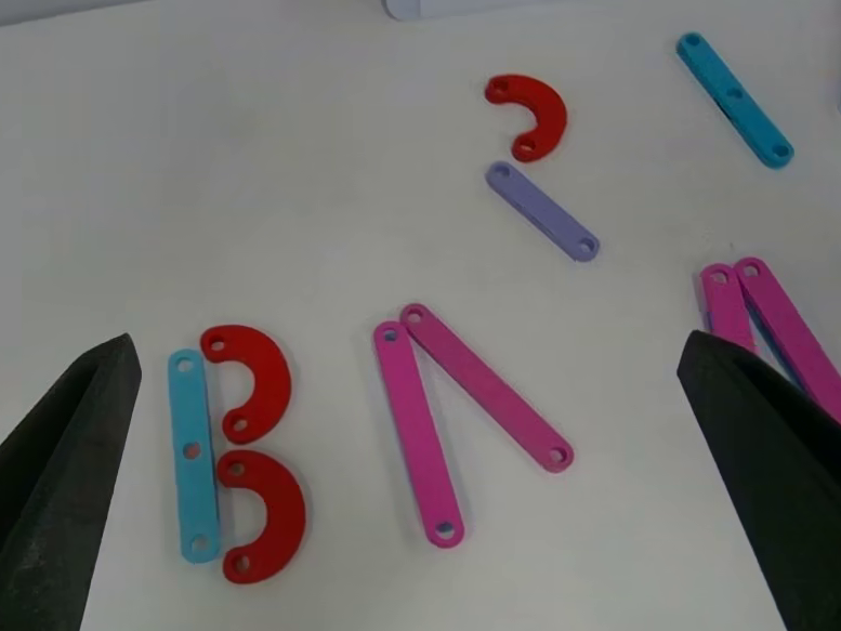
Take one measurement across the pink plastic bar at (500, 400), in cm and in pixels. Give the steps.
Real size ~ 12.8 cm
Endpoints: (405, 307), (567, 467)
Size in the image = sqrt((567 - 405)**2 + (467 - 307)**2) = 228 px
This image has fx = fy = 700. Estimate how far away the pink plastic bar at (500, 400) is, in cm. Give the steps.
Depth = focal length * real size / size in the image = 700 * 12.8 / 228 = 39.3 cm
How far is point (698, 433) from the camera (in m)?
0.38
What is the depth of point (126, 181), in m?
0.46
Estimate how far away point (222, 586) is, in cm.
36.2
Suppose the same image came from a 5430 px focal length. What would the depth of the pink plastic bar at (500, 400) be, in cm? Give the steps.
Depth = focal length * real size / size in the image = 5430 * 12.8 / 228 = 304.8 cm
